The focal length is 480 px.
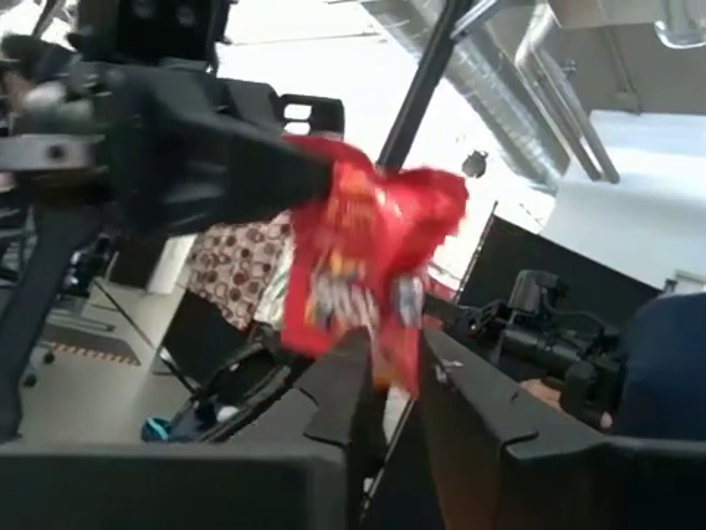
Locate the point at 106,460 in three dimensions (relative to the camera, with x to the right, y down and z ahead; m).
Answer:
(-0.018, 0.014, 0.034)

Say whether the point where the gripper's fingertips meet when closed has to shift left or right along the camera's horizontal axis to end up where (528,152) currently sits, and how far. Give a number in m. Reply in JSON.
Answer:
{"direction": "right", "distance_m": 1.431}

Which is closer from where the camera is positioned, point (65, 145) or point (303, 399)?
point (303, 399)

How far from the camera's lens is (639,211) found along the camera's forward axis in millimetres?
3580

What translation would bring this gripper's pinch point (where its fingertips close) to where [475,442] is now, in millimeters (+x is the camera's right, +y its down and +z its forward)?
(7, 6, -41)

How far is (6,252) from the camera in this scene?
1432 millimetres

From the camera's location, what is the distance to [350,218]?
0.120m

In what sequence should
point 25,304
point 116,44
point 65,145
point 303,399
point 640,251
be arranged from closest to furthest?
point 303,399 < point 65,145 < point 116,44 < point 25,304 < point 640,251

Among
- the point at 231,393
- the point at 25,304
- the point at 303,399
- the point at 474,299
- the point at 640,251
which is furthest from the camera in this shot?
the point at 640,251

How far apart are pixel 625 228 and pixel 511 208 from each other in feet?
2.879

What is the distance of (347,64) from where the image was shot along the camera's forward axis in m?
4.134

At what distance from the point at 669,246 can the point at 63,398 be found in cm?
410.8

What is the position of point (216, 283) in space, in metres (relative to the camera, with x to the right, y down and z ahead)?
(-1.080, 0.146, 3.782)

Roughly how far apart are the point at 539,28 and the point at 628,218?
155.2cm

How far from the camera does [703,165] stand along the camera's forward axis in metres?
3.472

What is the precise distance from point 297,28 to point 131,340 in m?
2.978

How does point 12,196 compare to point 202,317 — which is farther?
point 202,317

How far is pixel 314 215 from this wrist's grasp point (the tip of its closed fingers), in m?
0.047

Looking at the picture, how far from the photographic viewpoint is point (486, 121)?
4.002 m

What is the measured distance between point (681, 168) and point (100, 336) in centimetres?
460.5

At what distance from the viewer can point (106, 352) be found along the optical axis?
347.4 centimetres

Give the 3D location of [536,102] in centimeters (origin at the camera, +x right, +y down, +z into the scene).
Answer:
(143.5, -127.5, 372.8)

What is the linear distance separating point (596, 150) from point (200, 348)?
3.442m

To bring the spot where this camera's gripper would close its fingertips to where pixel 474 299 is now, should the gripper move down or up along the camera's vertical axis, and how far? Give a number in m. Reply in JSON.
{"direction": "down", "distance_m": 0.128}

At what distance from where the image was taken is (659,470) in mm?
35

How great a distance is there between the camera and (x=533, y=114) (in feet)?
12.885
